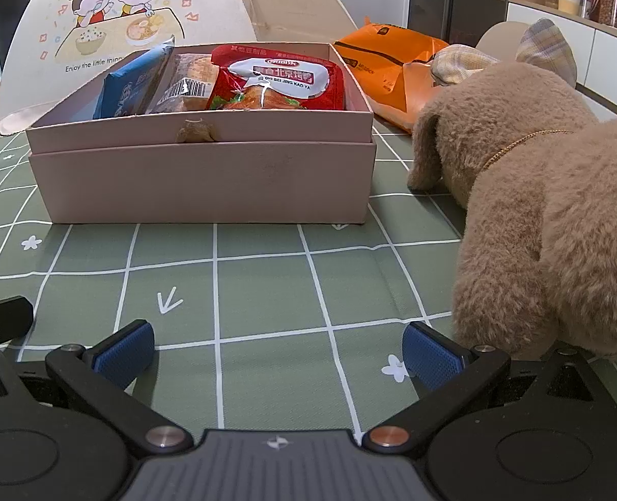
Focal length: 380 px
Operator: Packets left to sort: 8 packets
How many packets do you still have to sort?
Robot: 8 packets
Operator: Work out how far the point at pixel (187, 88) is from the camera's viewpoint. Answer in mm.
Robot: Looks like 226mm.
Operator: What depth does the camera see the pink box at pixel (202, 182) at? Answer in mm.
Robot: Approximately 197mm.
Operator: Tell me how far it is between the red packet at pixel (281, 78) and the pink box at pixel (202, 182). Answer in mm.
Robot: Straight line: 96mm.
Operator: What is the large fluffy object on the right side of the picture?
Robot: It is a plush toy animal.
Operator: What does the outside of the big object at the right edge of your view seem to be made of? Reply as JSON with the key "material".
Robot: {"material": "plush fabric"}
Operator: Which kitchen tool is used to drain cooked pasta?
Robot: A colander
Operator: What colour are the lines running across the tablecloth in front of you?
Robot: The lines are white.
Operator: Tell me the distance from the camera to the red packet at pixel (281, 78). Answer in mm.
Robot: I'd estimate 235mm.
